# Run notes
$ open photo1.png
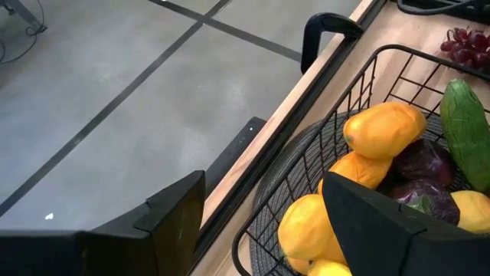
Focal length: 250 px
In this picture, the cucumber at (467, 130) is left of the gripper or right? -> Right.
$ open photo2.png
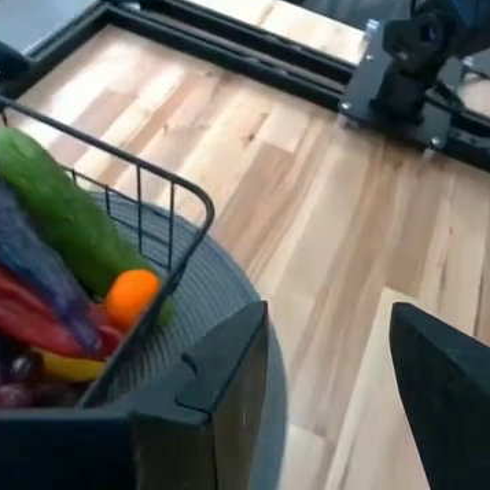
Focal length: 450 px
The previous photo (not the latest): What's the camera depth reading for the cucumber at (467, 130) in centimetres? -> 24.3 cm.
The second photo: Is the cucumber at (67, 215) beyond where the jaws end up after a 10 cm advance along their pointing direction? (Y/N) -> Y.
